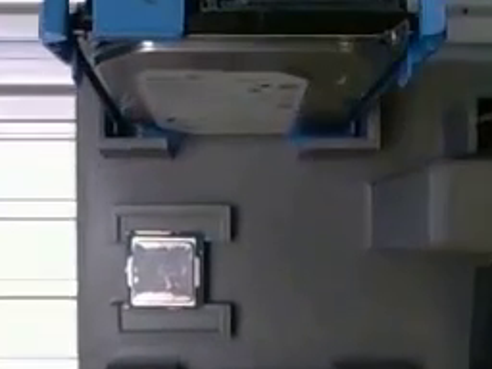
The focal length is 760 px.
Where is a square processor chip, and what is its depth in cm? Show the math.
Location: (166, 260)
Edge pixels: (164, 233), (164, 308)
Size in the image = 308 - 233 = 75 px
Physical size ≈ 3.5 cm
Distance from the camera = focal length · physical size / size in the image = 760 · 3.5 / 75 = 35.5 cm
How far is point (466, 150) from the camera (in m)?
0.341
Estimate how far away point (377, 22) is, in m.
0.221
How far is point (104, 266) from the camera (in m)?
0.368
